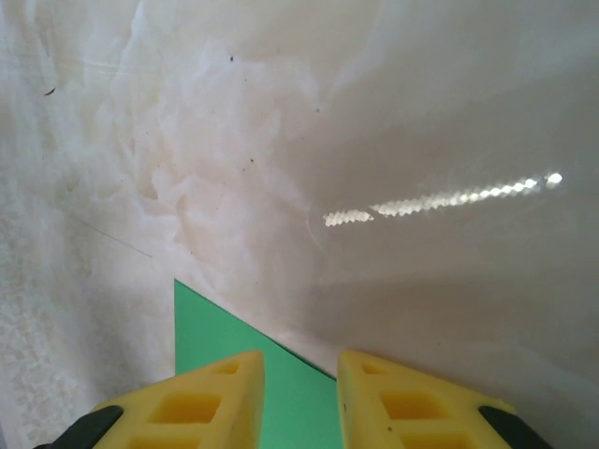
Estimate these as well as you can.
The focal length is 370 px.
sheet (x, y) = [211, 327]
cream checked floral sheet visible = No
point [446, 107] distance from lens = 2.6in
